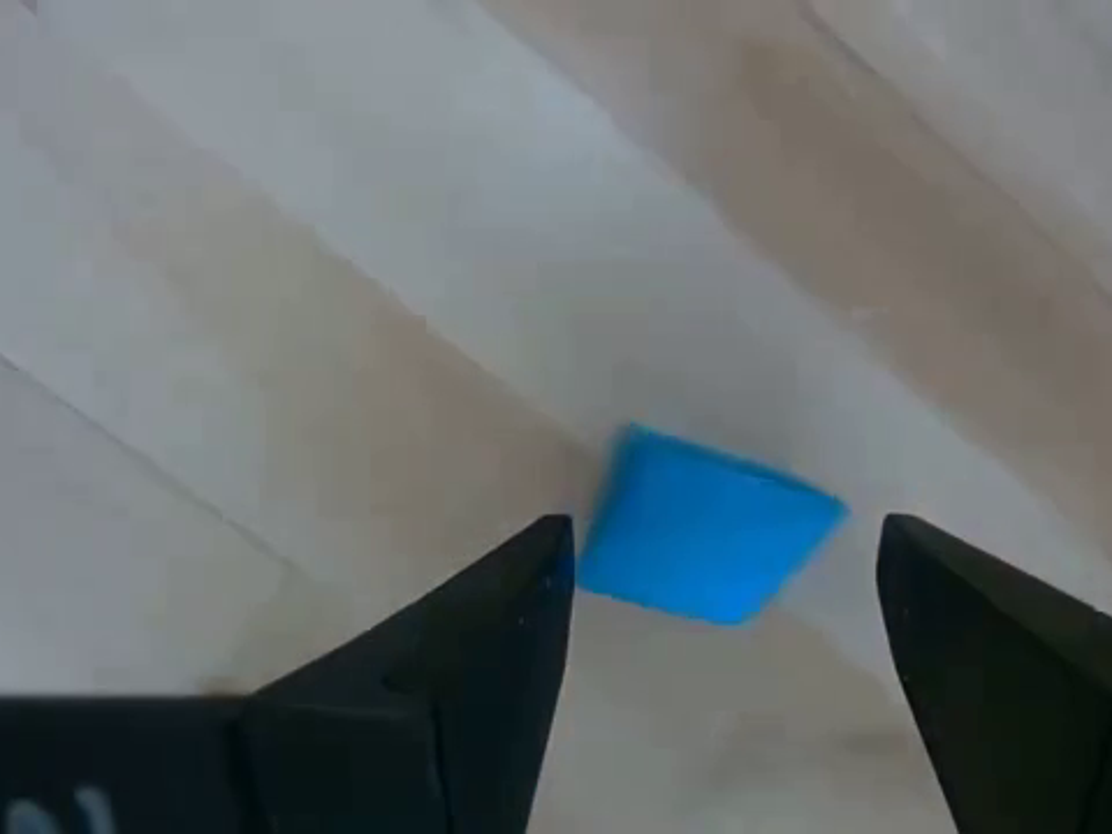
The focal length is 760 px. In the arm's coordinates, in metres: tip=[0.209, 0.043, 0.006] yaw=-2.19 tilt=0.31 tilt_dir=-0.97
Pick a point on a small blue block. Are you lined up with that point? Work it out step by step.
Small blue block: at (712, 531)
Spot straight below the gripper: (708, 524)
Error right in the image: about 0.001 m
Error up in the image: about -0.002 m
Image right, in the arm's axes = (cos(yaw), sin(yaw)) = (cos(-2.19), sin(-2.19)) = (-0.580, -0.814)
Image up, in the arm's axes = (-sin(yaw), cos(yaw)) = (0.814, -0.580)
Move = error right * image right + error up * image up = 0.001 * (-0.580, -0.814) + (-0.002) * (0.814, -0.580) = (-0.002, 0.000) m
New position = tip + move = (0.209, 0.043) + (-0.002, 0.000) = (0.207, 0.043) m
Length of the move = sqrt((-0.002)^2 + 0.000^2) = 0.002 m
Lined up (within 0.02 m)? 0.002 < 0.02, so yes
